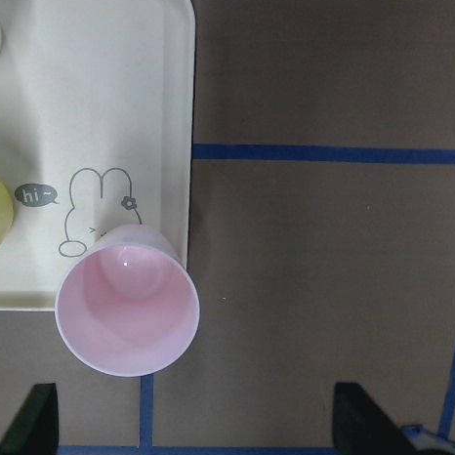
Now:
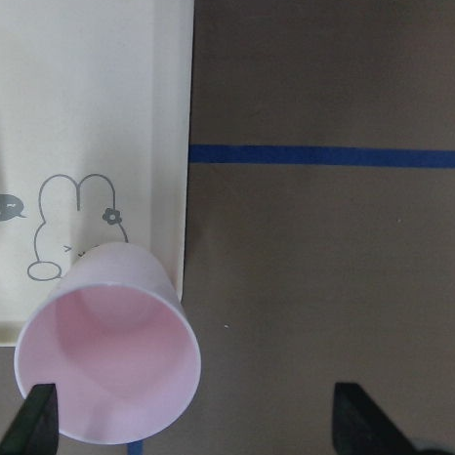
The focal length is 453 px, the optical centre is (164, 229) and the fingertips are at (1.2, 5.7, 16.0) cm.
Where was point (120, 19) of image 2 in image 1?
[137, 43]
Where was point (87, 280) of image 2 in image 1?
[111, 245]
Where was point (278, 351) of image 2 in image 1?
[269, 321]
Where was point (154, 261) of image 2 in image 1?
[164, 239]
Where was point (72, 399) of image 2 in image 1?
[98, 345]
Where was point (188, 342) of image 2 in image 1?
[190, 296]
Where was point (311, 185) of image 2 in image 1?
[297, 178]
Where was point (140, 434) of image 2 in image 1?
[150, 369]
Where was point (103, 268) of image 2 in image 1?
[123, 239]
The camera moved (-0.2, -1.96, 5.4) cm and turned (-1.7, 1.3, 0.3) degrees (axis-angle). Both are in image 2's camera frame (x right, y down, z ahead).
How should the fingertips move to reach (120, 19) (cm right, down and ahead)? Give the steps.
Match in image 1: (137, 43)
Lens distortion: small
Without the rotation = (137, 43) rotated by (1.7, -1.3, -0.3) degrees = (125, 27)
Shift in y = 27 − 19 = 8 px, too small to triangulate
Depth by eye ≈ 22.5 cm
Right of the camera = (x − centre x) × depth ÷ focal length = (120 − 164) × 22.5 ÷ 453 = -2.2 cm
Down from the camera = (y − centre y) × depth ÷ focal length = (19 − 229) × 22.5 ÷ 453 = -10.4 cm
Offset = (right, down, depth) − fingertips = (-2.2, -10.4, 22.5) − (1.2, 5.7, 16.0) = (-3.4, -16.1, 6.5) cm
Would the fingertips close on that exact spot? no
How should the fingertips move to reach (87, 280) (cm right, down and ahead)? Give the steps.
Match in image 1: (111, 245)
Lens distortion: small
Without the rotation = (111, 245) rotated by (1.7, -1.3, -0.3) degrees = (101, 232)
Shift in y = 232 − 280 = -48 px
Pixels from centre = 232 − 229 = 3 px
Depth = (focal length × move down − pixels from centre × move ahead) ÷ shift = (453 × (-1.96) − 3 × 5.4) ÷ (-48) = (-887.88 − 16.2) ÷ (-48) = -904.08 ÷ (-48) = 18.8 cm
Right of the camera = (x − centre x) × depth ÷ focal length = (87 − 164) × 18.8 ÷ 453 = -3.2 cm
Down from the camera = (y − centre y) × depth ÷ focal length = (280 − 229) × 18.8 ÷ 453 = 2.1 cm
Offset = (right, down, depth) − fingertips = (-3.2, 2.1, 18.8) − (1.2, 5.7, 16.0) = (-4.4, -3.6, 2.8) cm
Would the fingertips close on that exact spot? no
